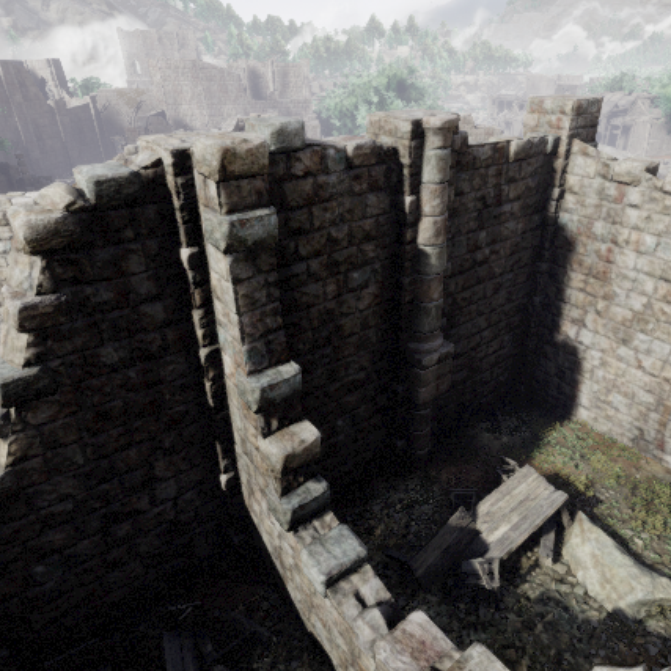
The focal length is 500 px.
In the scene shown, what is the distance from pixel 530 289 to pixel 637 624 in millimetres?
8254

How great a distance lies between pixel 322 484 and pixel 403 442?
4.47 meters

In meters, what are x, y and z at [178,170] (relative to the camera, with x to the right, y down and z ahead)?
(-2.08, -2.25, 7.11)

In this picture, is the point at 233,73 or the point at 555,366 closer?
the point at 555,366

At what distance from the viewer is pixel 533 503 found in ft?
33.6

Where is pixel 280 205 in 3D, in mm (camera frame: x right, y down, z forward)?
(-862, -2164, 8455)

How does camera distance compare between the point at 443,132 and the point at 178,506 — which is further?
the point at 178,506

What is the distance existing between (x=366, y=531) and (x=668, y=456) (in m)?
7.79

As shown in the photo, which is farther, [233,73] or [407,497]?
[233,73]

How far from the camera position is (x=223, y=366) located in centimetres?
862

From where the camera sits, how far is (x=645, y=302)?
1116cm

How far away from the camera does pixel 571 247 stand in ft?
40.8

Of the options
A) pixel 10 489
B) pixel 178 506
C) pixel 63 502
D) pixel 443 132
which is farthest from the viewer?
pixel 178 506

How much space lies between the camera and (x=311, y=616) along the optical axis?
8543 mm

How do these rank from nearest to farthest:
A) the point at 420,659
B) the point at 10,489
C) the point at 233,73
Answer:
the point at 420,659, the point at 10,489, the point at 233,73

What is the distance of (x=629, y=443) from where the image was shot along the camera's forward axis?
12.6 m

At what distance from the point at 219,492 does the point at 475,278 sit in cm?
744

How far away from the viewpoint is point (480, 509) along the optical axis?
10904 millimetres

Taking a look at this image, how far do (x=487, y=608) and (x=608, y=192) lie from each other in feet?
31.0

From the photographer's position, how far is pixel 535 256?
13075 millimetres

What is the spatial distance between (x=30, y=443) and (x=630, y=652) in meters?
10.1

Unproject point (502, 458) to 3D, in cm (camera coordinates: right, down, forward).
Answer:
(419, 305, 1215)

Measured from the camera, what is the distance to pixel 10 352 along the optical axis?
7.40 meters
